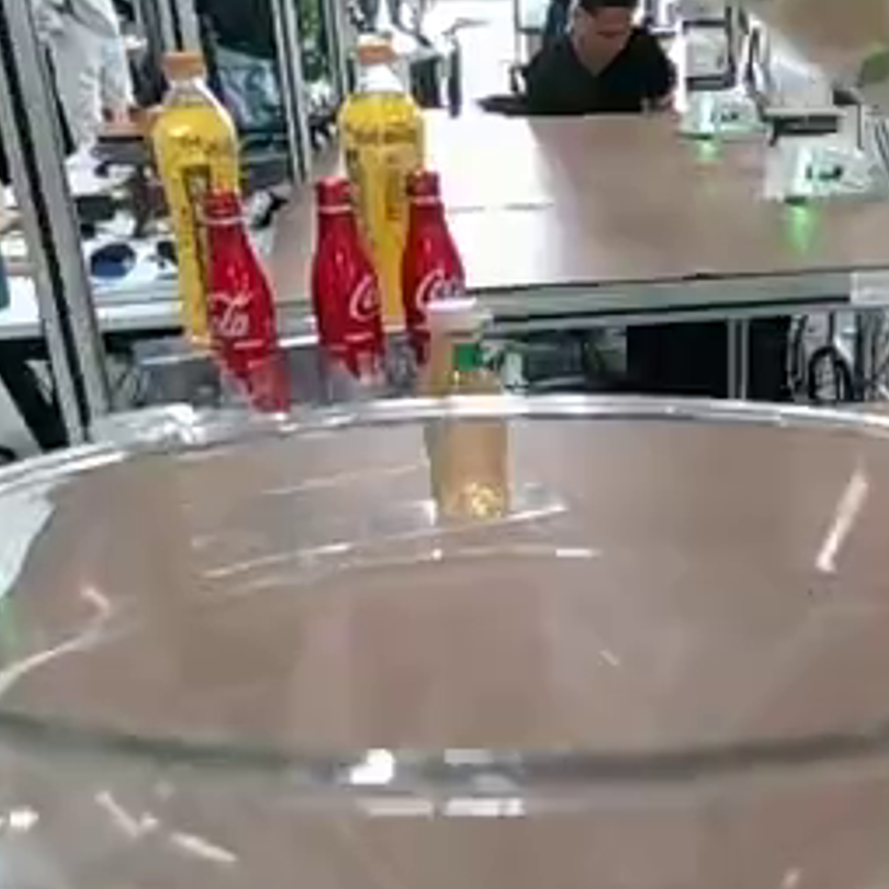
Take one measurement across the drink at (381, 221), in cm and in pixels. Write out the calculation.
Real span ~ 24.2 cm
Edge pixels: (381, 40), (381, 327)
Apparent span = 327 - 40 = 287 px
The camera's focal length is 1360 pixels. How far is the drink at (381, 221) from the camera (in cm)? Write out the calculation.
Distance from the camera = focal length * real span / apparent span = 1360 * 24.2 / 287 = 114.7 cm
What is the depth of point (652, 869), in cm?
9.3
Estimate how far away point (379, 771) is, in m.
0.092
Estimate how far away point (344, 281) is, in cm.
109.3
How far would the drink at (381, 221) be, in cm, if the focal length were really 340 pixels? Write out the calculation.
Distance from the camera = focal length * real span / apparent span = 340 * 24.2 / 287 = 28.7 cm
